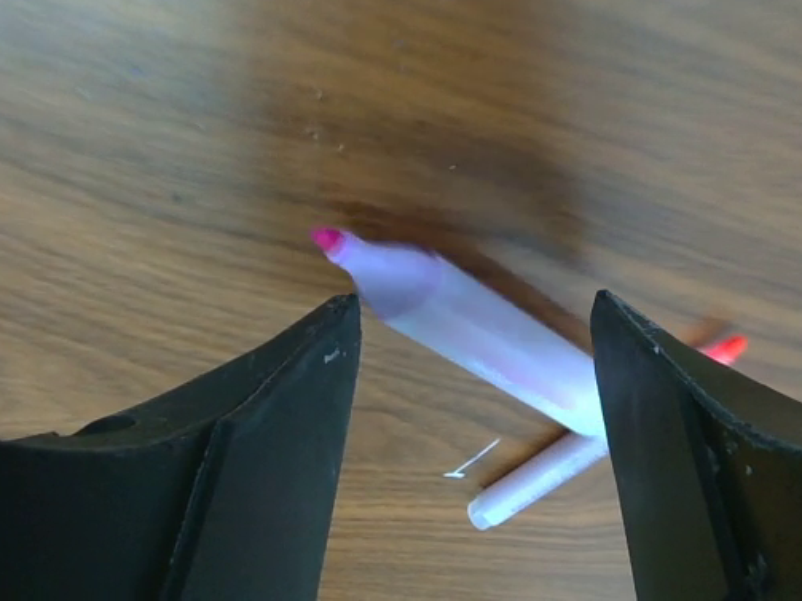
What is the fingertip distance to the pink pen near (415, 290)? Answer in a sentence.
Measured at the fingertips, my distance to the pink pen near (415, 290) is 1.5 cm.

